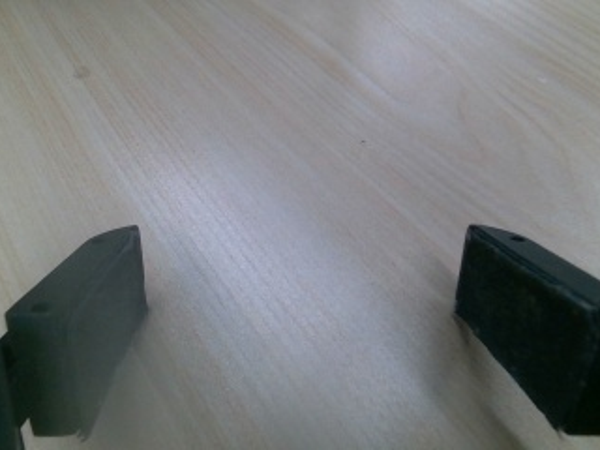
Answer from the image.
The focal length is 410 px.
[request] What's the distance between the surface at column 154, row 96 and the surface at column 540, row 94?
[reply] 13.2cm
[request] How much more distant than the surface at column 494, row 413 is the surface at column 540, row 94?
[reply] 5.1cm
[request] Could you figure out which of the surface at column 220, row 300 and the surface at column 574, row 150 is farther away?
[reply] the surface at column 574, row 150
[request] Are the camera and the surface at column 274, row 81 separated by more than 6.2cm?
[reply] yep
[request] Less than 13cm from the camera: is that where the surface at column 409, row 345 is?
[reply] yep
